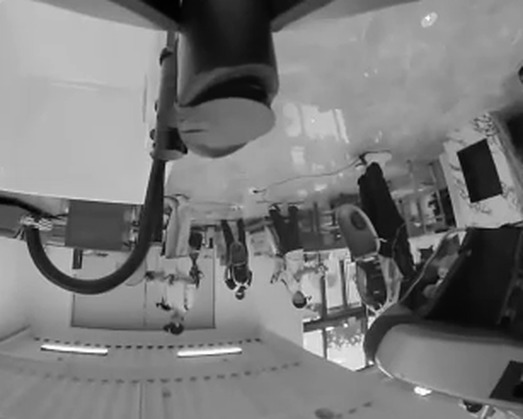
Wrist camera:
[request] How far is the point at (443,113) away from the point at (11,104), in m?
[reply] around 2.48 m
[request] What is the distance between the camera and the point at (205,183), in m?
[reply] around 2.85 m
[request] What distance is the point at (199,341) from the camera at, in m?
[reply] around 5.67 m
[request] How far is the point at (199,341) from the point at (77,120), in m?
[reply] around 5.95 m
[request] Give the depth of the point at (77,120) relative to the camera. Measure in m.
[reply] around 0.83 m
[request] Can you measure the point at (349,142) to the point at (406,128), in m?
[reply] around 0.45 m
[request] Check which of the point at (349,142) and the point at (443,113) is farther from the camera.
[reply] the point at (349,142)
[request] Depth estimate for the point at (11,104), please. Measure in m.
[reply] around 0.65 m
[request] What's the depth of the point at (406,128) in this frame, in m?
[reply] around 1.81 m
